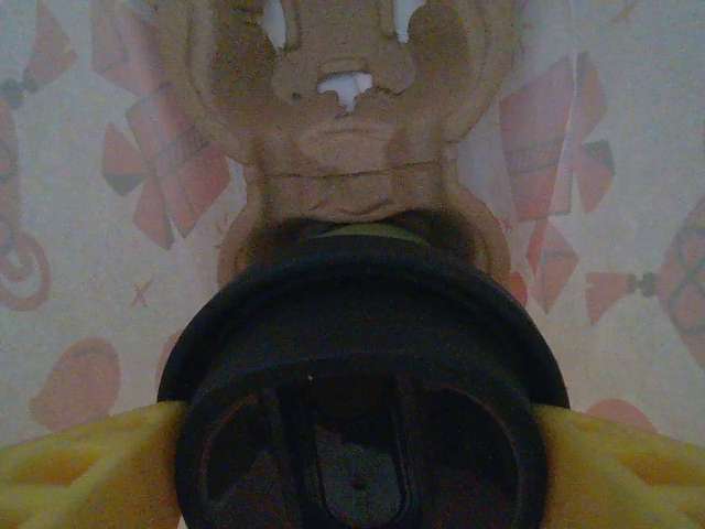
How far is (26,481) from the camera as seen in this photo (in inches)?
2.55

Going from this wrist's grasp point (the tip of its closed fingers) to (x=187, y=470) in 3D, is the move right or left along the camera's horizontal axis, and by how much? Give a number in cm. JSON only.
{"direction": "left", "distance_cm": 3.1}

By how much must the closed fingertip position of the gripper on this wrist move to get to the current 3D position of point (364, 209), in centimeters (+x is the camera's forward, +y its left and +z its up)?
(3.3, -0.2, 5.0)

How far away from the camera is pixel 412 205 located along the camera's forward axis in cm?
12.8

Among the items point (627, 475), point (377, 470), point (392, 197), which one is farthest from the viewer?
point (392, 197)

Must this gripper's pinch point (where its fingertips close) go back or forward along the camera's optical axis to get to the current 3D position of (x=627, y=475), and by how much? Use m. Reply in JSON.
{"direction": "back", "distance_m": 0.031}

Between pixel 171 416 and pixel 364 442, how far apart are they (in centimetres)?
3.8

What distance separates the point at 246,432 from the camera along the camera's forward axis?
0.264 ft

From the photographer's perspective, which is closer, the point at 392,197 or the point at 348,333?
the point at 348,333

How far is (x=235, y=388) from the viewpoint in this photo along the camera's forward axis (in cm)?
7.3

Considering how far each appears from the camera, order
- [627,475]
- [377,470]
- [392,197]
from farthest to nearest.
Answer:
[392,197] > [377,470] > [627,475]

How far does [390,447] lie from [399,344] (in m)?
0.026

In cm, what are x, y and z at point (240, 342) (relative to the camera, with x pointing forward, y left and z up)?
(8.2, 2.2, -1.5)

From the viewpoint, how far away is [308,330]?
0.253 ft

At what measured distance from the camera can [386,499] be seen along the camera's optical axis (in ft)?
0.288

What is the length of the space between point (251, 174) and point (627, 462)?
0.355ft

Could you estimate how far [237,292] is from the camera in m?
0.087

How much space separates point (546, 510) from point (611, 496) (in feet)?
0.078

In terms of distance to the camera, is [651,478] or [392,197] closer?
[651,478]

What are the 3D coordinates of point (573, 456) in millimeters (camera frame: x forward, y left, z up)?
(71, -36, -33)

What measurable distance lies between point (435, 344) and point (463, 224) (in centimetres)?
6.5

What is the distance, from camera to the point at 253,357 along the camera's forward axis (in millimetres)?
75

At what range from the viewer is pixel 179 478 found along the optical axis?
7.9 cm

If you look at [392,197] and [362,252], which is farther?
[392,197]

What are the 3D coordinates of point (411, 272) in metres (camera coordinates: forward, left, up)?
(0.087, -0.011, -0.002)

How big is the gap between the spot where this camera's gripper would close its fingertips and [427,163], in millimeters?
72
